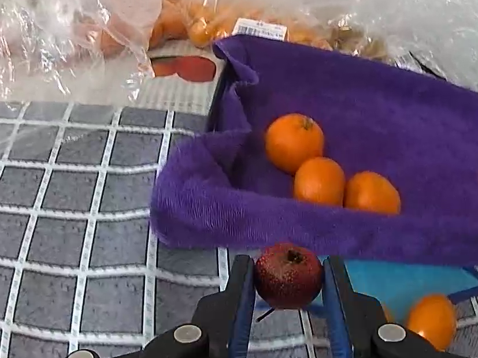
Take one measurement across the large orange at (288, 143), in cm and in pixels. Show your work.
True size ≈ 4.1 cm
Endpoints: (268, 158), (317, 124)
Apparent size = √((317 − 268)² + (158 − 124)²) = 60 px
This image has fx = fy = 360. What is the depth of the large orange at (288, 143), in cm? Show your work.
Depth = focal length × true size / apparent size = 360 × 4.1 / 60 = 24.6 cm
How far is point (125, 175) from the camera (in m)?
0.220
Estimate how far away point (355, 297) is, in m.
0.094
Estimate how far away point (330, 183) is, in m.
0.207
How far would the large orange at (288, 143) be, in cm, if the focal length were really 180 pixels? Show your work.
Depth = focal length × true size / apparent size = 180 × 4.1 / 60 = 12.3 cm
